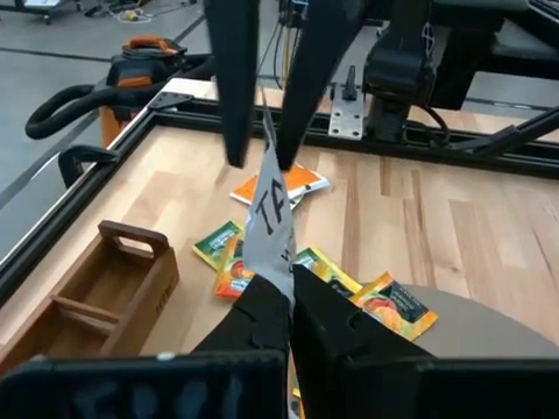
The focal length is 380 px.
Operator: Work out how far point column 250, row 174 is from the camera's viewpoint.
Robot: 52.3 cm.
Operator: Camera-to-wooden box seen at column 113, row 285 range?
Robot: 35.9 cm.
Operator: Report the depth value at point column 479, row 269.
Robot: 41.8 cm.
Operator: By how much does the camera's distance to point column 11, row 210 exceed its distance to point column 396, row 101?
Robot: 112.9 cm.
Operator: From this vantage point, how far off is point column 101, row 63?
Robot: 287.8 cm.
Operator: What depth does the camera see point column 219, row 84 at?
Robot: 9.4 cm.
Operator: Please tell me the depth of point column 114, row 30 as seen from the camera.
Robot: 339.7 cm.
